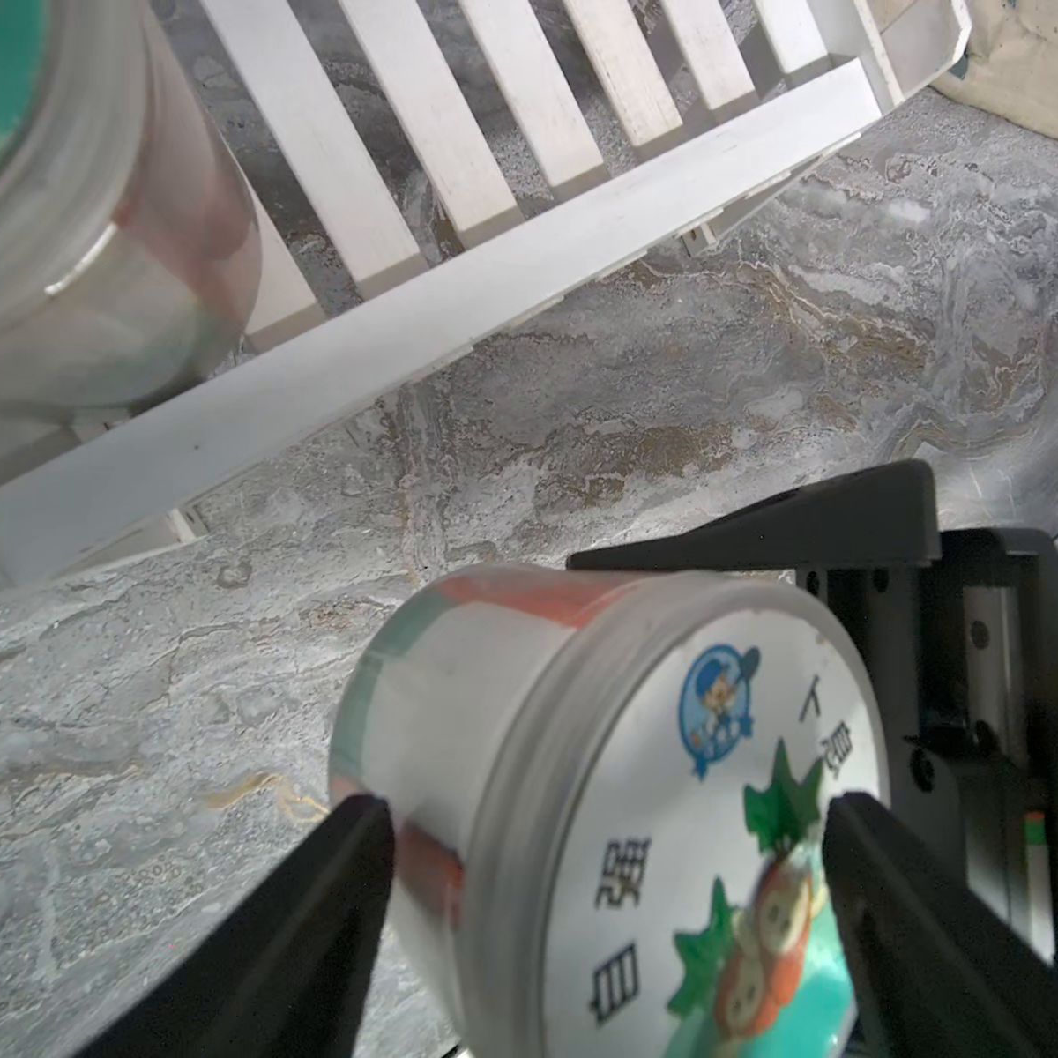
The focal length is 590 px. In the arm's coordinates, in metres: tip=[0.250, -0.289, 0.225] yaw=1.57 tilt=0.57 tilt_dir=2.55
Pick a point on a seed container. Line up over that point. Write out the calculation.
Seed container: at (658, 787)
Where the gripper would land: (612, 831)
Error right in the image ~ 0.003 m
Error up in the image ~ 0.012 m
Image right, in the arm's axes = (cos(yaw), sin(yaw)) = (cos(1.57), sin(1.57)) = (0.001, 1.000)
Image up, in the arm's axes = (-sin(yaw), cos(yaw)) = (-1.000, 0.001)
Move = error right * image right + error up * image up = 0.003 * (0.001, 1.000) + 0.012 * (-1.000, 0.001) = (-0.012, 0.003) m
New position = tip + move = (0.250, -0.289) + (-0.012, 0.003) = (0.238, -0.286) m
Length of the move = sqrt((-0.012)**2 + 0.003**2) = 0.012 m
Already lined up (within 0.02 m)? 0.012 < 0.02, so yes
